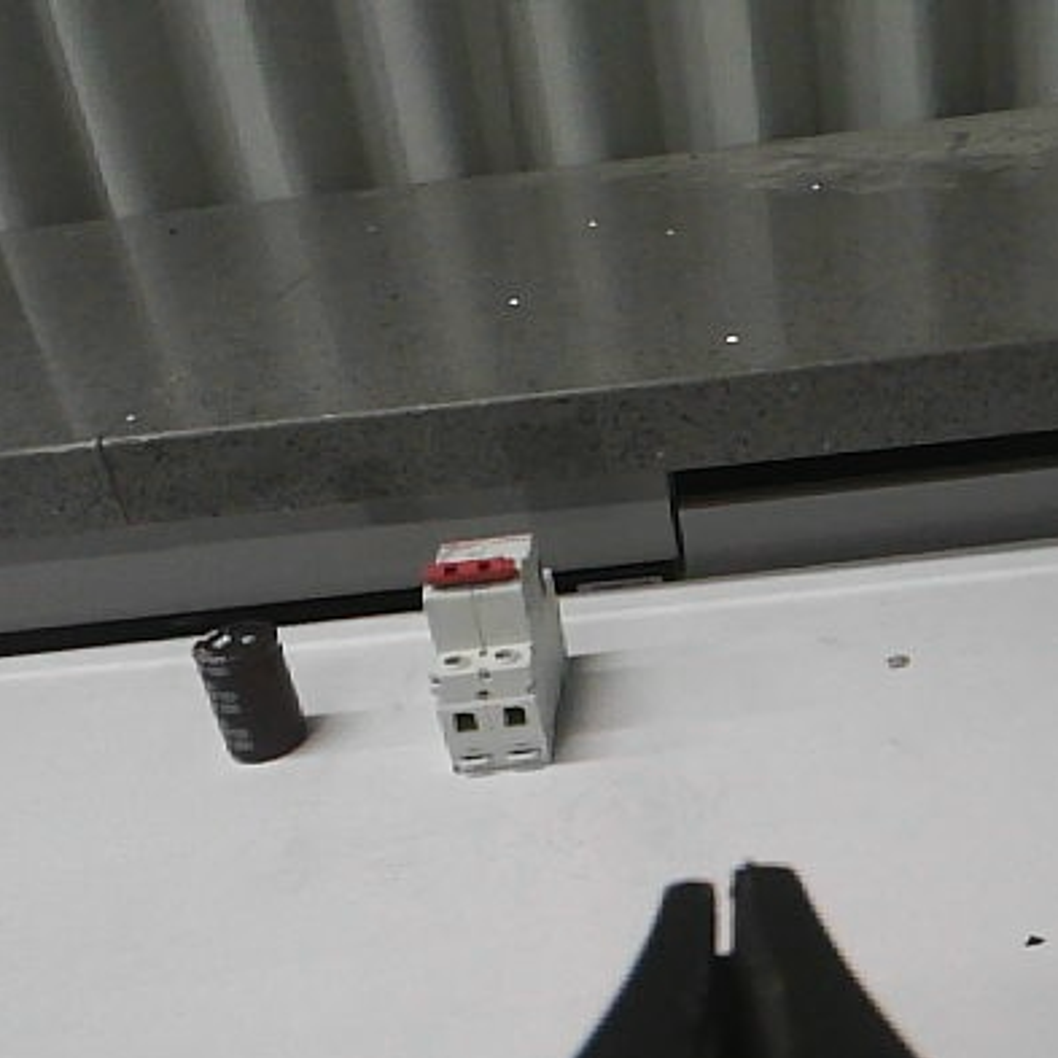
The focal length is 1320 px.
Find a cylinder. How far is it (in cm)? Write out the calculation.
Position in the image: (240, 660)
Edges: (228, 625), (272, 758)
Size in the image = sqrt((272 - 228)^2 + (758 - 625)^2) = 140 px
Real size ≈ 5.2 cm
Depth = focal length * real size / size in the image = 1320 * 5.2 / 140 = 49.0 cm
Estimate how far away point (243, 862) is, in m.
0.448
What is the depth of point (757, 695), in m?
0.503
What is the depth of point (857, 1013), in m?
0.088
